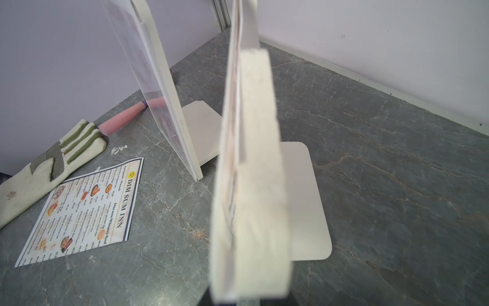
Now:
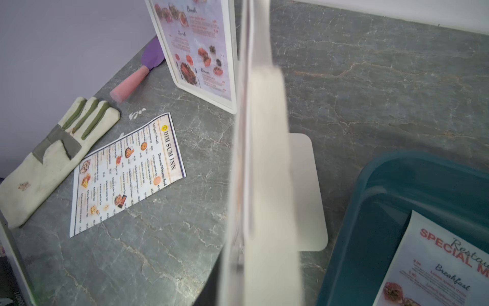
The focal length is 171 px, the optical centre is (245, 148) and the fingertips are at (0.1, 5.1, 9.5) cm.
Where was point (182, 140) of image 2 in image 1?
[141, 194]
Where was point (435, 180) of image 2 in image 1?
out of view
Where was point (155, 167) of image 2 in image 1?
[106, 218]
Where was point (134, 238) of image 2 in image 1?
[56, 296]
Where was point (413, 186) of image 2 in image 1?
out of view
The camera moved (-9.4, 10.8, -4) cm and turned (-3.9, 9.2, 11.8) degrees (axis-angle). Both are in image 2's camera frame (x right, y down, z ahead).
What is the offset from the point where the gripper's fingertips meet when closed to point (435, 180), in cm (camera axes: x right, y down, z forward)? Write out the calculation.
Same point in image 1: out of view, so can't triangulate
Depth by eye ≈ 17.7 cm
Right of the camera ≈ 19.6 cm
Down from the camera ≈ 3.1 cm
From the fingertips = (right, down, depth) − fingertips = (19.6, 3.1, 17.7) − (0.1, 5.1, 9.5) = (19.5, -2.0, 8.2) cm
Is that point where the fingertips would close? no
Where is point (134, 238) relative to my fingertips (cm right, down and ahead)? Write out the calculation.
Same point in image 1: (56, 296)
Lens distortion: small
With the camera's turn undone = (56, 296) rotated by (3.9, -9.2, -11.8) degrees = (41, 345)
Disparity in y = 345 − 238 = 107 px
Pixels from centre = 345 − 148 = 197 px
Depth = (focal length × move down − pixels from centre × move ahead) / disparity = (171 × 10.8 − 197 × (-4)) / 107 = (1846.8 − (-788)) / 107 = 2634.8 / 107 = 24.6 cm
Right of the camera ≈ -16.1 cm
Down from the camera ≈ 12.1 cm
From the fingertips = (right, down, depth) − fingertips = (-16.1, 12.1, 24.6) − (0.1, 5.1, 9.5) = (-16.2, 7.0, 15.1) cm
Is that point where the fingertips would close? no
